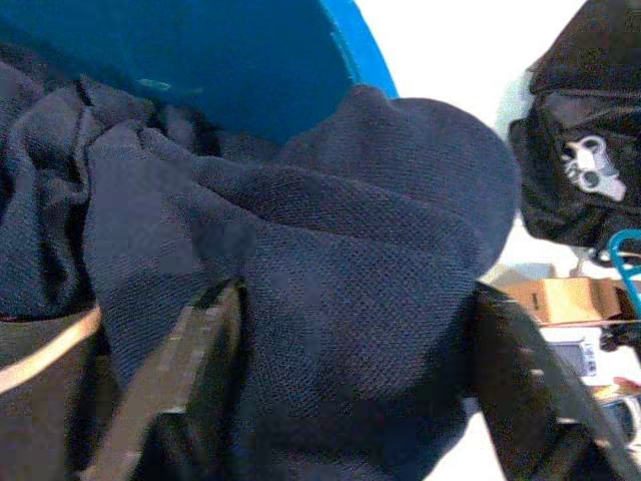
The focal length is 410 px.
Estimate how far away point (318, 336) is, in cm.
8.5
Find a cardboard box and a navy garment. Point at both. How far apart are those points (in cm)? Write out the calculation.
Cardboard box: pixel (573, 300), depth ≈ 78.7 cm
Navy garment: pixel (359, 230), depth ≈ 9.4 cm
Gap in the image plane ≈ 49.8 cm
Depth gap = 78.7 - 9.4 = 69.3 cm
Total distance = √(gap in the image plane² + depth gap²) = √(49.8² + 69.3²) = 85.3 cm
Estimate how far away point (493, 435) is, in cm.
8.5
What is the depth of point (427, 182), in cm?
10.2
